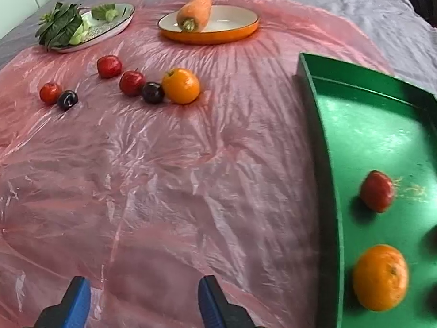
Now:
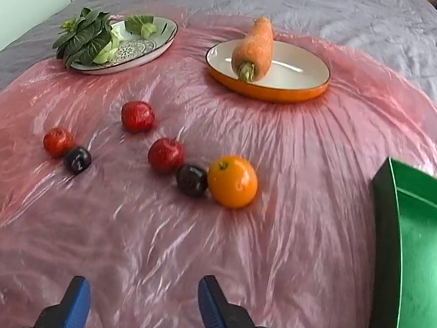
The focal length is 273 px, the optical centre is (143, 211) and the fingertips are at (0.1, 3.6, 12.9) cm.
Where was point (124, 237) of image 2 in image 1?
[107, 131]
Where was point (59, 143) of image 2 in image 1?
[52, 92]
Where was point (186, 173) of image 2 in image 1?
[147, 87]
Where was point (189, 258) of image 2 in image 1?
[157, 134]
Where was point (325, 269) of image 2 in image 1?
[260, 124]
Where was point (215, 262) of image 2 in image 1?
[175, 133]
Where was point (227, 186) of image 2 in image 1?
[177, 87]
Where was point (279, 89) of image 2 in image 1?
[213, 32]
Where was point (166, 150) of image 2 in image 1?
[132, 76]
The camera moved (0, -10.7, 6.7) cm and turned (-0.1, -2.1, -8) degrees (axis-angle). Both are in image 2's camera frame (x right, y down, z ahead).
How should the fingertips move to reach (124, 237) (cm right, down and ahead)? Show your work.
Same point in image 1: (107, 131)
Lens distortion: small
With the camera's turn undone = (107, 131) rotated by (0.1, 2.1, 8) degrees = (129, 127)
Shift in y = 127 - 237 = -110 px
Pixels from centre = 127 - 211 = -84 px
Depth = (focal length × move down - pixels from centre × move ahead) / shift = (273 × (-10.7) - (-84) × 6.7) / (-110) = (-2921.1 - (-562.8)) / (-110) = -2358.3 / (-110) = 21.4 cm
Right of the camera = (x - centre x) × depth / focal length = (124 - 143) × 21.4 / 273 = -1.5 cm
Down from the camera = (y - centre y) × depth / focal length = (237 - 211) × 21.4 / 273 = 2.0 cm
Offset = (right, down, depth) - fingertips = (-1.5, 2.0, 21.4) - (0.1, 3.6, 12.9) = (-1.6, -1.6, 8.5) cm
If I closed now, would that point be between the fingertips? no
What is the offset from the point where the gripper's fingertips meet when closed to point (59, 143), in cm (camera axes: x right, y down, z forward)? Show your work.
Same point in image 1: (52, 92)
Lens distortion: too large to triangulate
Estimated depth ≈ 27.0 cm
Right of the camera ≈ -8.8 cm
Down from the camera ≈ -7.1 cm
Offset = (right, down, depth) - fingertips = (-8.8, -7.1, 27.0) - (0.1, 3.6, 12.9) = (-8.9, -10.7, 14.1) cm
If I closed now, would that point be between the fingertips? no
